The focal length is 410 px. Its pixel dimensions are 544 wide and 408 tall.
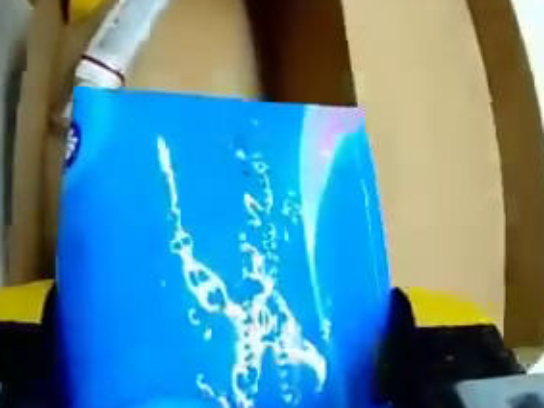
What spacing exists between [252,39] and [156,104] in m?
0.205

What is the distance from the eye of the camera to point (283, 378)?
0.087 m

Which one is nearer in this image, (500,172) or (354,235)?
(354,235)

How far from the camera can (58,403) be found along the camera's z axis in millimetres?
73

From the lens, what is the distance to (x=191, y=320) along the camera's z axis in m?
0.086

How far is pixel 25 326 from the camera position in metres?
0.078

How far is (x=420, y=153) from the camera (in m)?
0.219

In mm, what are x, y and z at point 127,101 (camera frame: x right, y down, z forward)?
(-35, -25, 93)

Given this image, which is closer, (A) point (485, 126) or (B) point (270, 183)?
(B) point (270, 183)

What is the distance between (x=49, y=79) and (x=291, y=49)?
15.4 centimetres

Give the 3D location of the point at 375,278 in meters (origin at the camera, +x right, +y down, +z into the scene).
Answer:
(0.027, 0.020, 0.104)

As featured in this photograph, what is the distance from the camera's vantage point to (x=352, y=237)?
0.342 feet

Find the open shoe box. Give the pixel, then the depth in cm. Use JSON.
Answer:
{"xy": [412, 102], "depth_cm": 22.1}

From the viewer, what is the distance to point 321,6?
0.217 meters

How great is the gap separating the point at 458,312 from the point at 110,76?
202 millimetres

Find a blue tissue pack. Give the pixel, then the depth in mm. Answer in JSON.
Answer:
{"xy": [223, 314], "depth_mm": 88}

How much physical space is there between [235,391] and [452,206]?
7.63 inches

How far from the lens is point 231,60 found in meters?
0.268

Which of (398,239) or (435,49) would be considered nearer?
(398,239)
